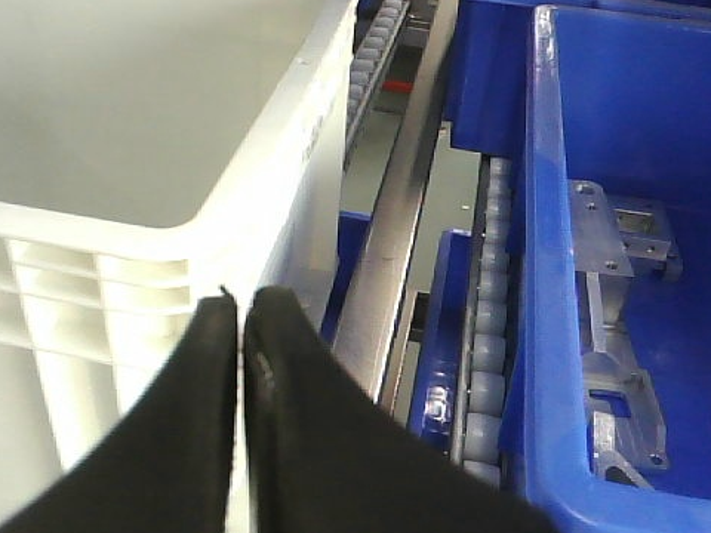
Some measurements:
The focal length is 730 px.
### Tell me the distance between the point at x=212, y=104 and the point at x=485, y=196. Use mm. Return JSON.
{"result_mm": 290}

### distance from camera to the metal bracket at x=611, y=347? Use mm. Return JSON.
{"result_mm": 476}

### From where this photo was taken, how far away is the bin at x=89, y=262? Use mm. Return JSON.
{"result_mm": 213}

### Determine the additional camera distance of the point at x=702, y=125 over the point at x=544, y=304. Use mm. Return JSON.
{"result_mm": 290}

### The point at x=17, y=252 or the point at x=212, y=104: which one is nearer the camera? Return JSON.
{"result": "point at x=17, y=252"}

### depth from camera for the point at x=485, y=196
Use mm. Return JSON.
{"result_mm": 643}

